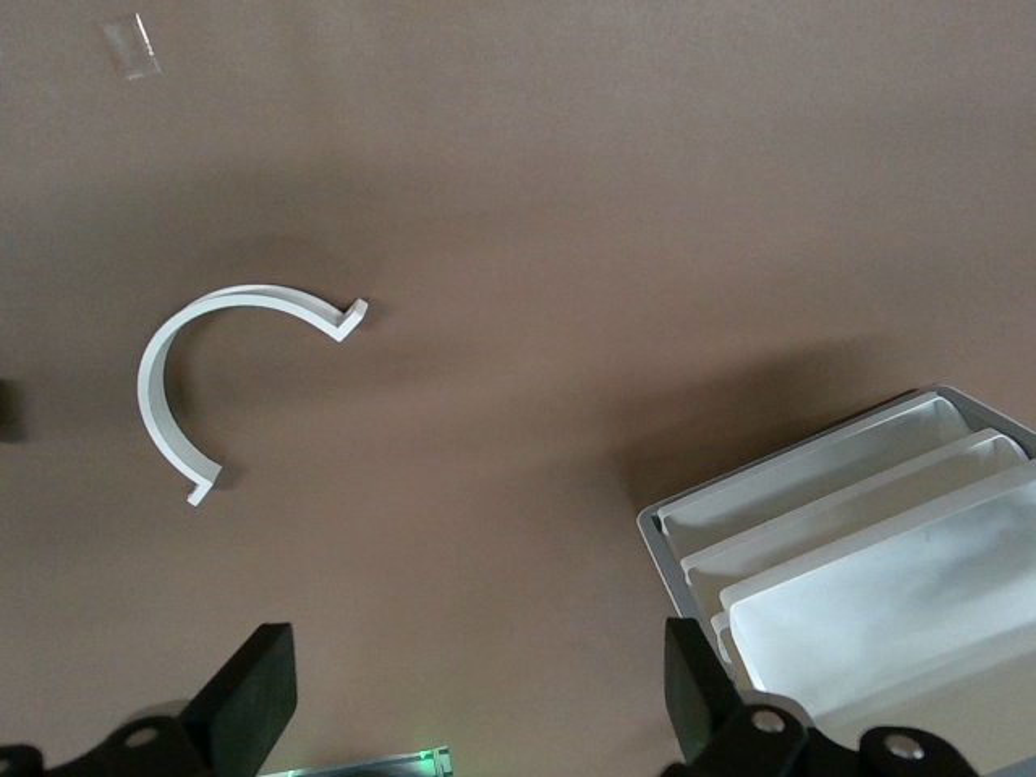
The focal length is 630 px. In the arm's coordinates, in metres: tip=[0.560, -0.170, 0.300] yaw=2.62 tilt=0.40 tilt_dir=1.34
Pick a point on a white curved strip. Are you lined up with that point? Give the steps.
White curved strip: at (297, 303)
Spot straight below the gripper: (453, 288)
Offset right in the picture ≈ -0.104 m
Offset up in the picture ≈ -0.001 m
Picture right, in the arm's axes = (cos(yaw), sin(yaw)) = (cos(2.62), sin(2.62)) = (-0.867, 0.498)
Picture up, in the arm's axes = (-sin(yaw), cos(yaw)) = (-0.498, -0.867)
Move = offset right × picture right + offset up × picture up = -0.104 × (-0.867, 0.498) + (-0.001) × (-0.498, -0.867) = (0.091, -0.051) m
New position = tip + move = (0.560, -0.170) + (0.091, -0.051) = (0.651, -0.221) m
Distance to move = √(0.091² + (-0.051)²) = 0.104 m
Lined up (within 0.02 m)? 0.104 ≥ 0.02, so no
